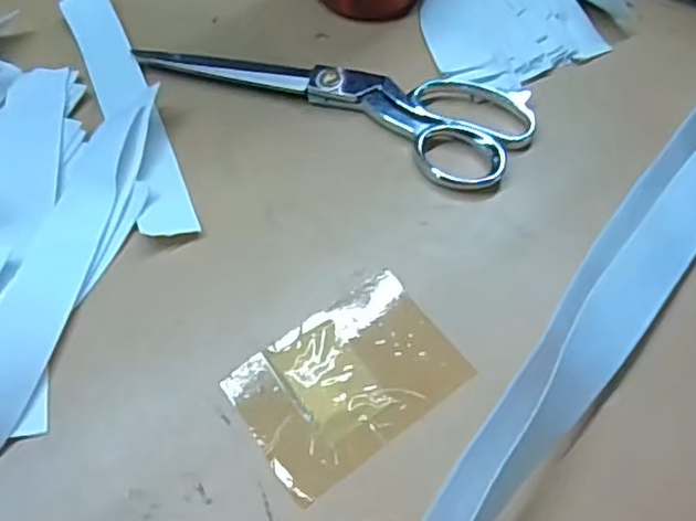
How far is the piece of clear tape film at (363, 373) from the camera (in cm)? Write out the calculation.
Edge pixels: (259, 448), (430, 318)
Physical size across the line of sight: about 10.0 cm
Size in the image = sqrt((430 - 259)^2 + (448 - 318)^2) = 215 px
Focal length: about 700 px
Distance = focal length * physical size / size in the image = 700 * 10.0 / 215 = 32.6 cm
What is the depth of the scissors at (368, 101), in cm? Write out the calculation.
Edge pixels: (137, 61), (536, 130)
Physical size across the line of sight: about 24.5 cm
Size in the image = sqrt((536 - 137)^2 + (130 - 61)^2) = 405 px
Distance = focal length * physical size / size in the image = 700 * 24.5 / 405 = 42.3 cm
